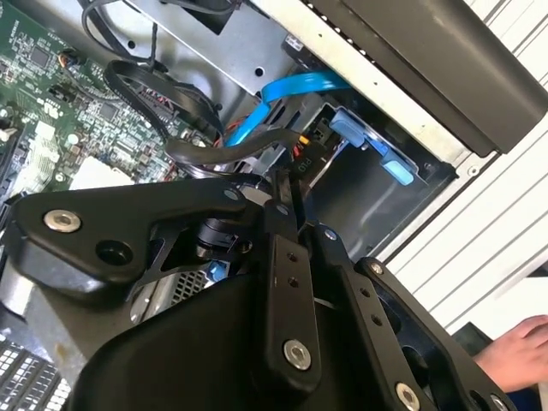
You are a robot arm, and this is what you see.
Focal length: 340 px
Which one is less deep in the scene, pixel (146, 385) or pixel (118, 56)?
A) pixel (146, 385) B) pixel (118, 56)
A
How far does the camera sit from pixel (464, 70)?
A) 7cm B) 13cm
B
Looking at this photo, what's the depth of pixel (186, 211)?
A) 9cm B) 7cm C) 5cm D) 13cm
A
